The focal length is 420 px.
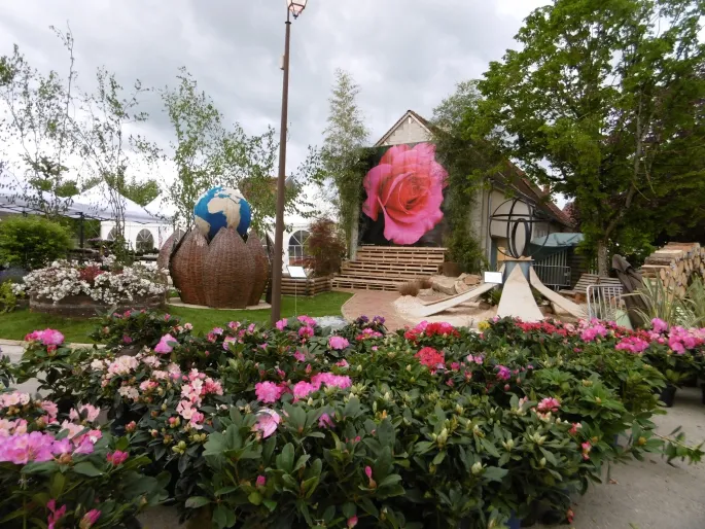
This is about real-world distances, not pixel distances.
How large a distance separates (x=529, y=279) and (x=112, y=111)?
989 centimetres

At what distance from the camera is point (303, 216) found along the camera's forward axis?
45.9 ft

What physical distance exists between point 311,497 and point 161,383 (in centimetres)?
113

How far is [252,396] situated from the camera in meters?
2.12

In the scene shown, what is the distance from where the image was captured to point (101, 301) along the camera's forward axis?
6562mm

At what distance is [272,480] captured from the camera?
1175 mm

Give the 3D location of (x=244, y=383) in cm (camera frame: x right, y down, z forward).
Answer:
(-54, 59, 211)

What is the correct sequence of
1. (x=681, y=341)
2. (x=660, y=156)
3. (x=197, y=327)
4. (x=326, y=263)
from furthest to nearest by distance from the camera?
(x=326, y=263) → (x=660, y=156) → (x=197, y=327) → (x=681, y=341)

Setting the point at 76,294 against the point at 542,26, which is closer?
the point at 76,294

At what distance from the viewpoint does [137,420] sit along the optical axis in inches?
90.6

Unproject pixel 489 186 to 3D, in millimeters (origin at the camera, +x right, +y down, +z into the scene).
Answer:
(4328, -2457, 13352)

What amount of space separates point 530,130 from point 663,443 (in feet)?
38.8

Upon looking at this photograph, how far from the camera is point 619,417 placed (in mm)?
1818

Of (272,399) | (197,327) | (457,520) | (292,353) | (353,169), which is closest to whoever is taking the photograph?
(457,520)

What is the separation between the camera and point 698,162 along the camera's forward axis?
10602 millimetres

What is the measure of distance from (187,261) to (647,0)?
12496mm

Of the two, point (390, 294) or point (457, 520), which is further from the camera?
point (390, 294)

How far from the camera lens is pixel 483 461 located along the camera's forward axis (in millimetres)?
1528

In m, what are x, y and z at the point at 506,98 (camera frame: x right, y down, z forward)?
(4.46, -4.80, 12.20)

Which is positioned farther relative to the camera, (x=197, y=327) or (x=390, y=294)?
(x=390, y=294)

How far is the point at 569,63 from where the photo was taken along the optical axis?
11.3 metres

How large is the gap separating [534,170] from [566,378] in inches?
477

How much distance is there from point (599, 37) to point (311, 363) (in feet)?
42.6
